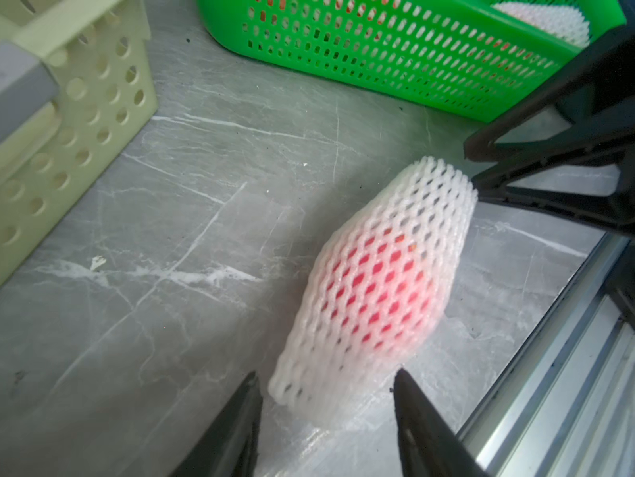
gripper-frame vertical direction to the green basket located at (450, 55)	Up.
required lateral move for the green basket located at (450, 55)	Right.
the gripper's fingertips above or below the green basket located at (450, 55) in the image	Below.
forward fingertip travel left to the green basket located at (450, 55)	0.185 m.
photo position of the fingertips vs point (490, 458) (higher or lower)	Higher.
